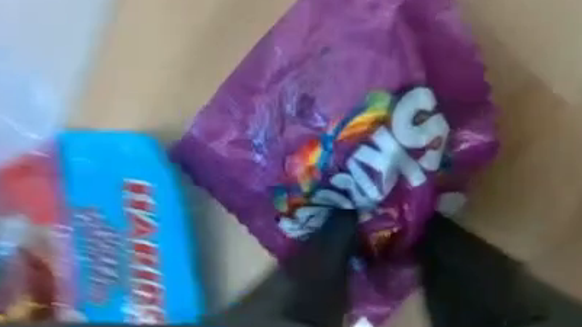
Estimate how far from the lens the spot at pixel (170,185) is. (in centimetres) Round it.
About 13 centimetres

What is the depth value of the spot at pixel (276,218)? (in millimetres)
About 100 millimetres

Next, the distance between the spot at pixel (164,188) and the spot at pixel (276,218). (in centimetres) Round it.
About 4 centimetres

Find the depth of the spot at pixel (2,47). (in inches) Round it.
About 5 inches

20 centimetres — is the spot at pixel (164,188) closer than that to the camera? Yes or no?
Yes

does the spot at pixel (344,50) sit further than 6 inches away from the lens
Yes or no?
No

